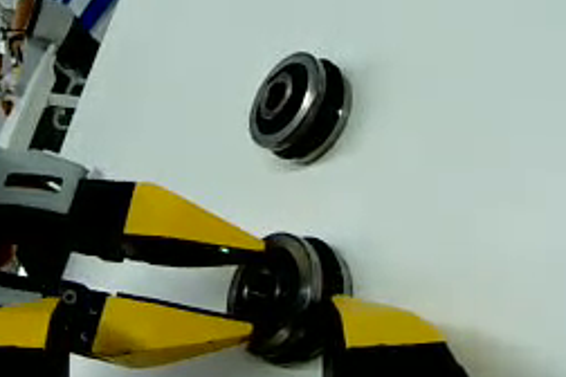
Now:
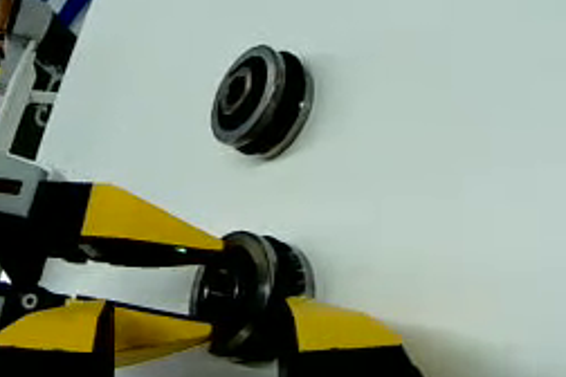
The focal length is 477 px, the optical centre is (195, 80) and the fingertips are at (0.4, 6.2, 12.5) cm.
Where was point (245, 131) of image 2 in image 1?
[285, 135]
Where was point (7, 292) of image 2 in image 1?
[44, 288]
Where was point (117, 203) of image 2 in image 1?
[161, 202]
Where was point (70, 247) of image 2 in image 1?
[111, 246]
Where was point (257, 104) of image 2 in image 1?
[297, 109]
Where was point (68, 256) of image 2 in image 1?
[105, 254]
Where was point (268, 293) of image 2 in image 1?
[309, 294]
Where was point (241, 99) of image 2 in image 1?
[281, 105]
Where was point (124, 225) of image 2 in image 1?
[168, 224]
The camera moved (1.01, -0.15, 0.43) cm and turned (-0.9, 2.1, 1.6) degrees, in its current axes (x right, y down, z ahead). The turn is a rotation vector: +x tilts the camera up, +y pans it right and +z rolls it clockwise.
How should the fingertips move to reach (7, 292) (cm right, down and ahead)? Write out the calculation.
In image 1: (44, 288)
Lens distortion: too large to triangulate
Depth by eye ≈ 13.7 cm
Right of the camera ≈ -6.2 cm
Down from the camera ≈ 7.0 cm
Offset = (right, down, depth) − fingertips = (-6.2, 7.0, 13.7) − (0.4, 6.2, 12.5) = (-6.6, 0.8, 1.2) cm
Between the fingers? no
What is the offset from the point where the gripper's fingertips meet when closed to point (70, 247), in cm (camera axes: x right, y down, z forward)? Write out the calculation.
In image 1: (111, 246)
Lens distortion: too large to triangulate
Depth by eye ≈ 15.0 cm
Right of the camera ≈ -4.2 cm
Down from the camera ≈ 5.6 cm
Offset = (right, down, depth) − fingertips = (-4.2, 5.6, 15.0) − (0.4, 6.2, 12.5) = (-4.6, -0.6, 2.5) cm
Between the fingers? no
